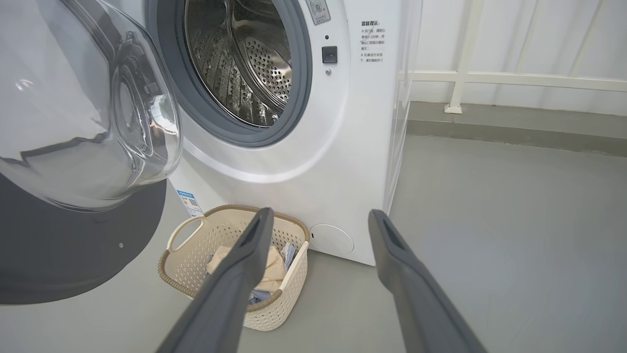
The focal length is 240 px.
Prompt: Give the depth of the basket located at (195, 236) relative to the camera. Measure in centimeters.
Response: Maybe 53.8 centimeters.

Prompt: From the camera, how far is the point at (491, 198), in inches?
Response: 27.6 inches.

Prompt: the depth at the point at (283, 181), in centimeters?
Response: Close to 48.1 centimeters.

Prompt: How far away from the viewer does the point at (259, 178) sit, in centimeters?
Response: It's roughly 51.6 centimeters from the lens.

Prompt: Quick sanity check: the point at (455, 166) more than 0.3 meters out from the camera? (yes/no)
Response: yes

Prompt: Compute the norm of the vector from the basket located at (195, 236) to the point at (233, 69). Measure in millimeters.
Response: Around 393 millimeters.

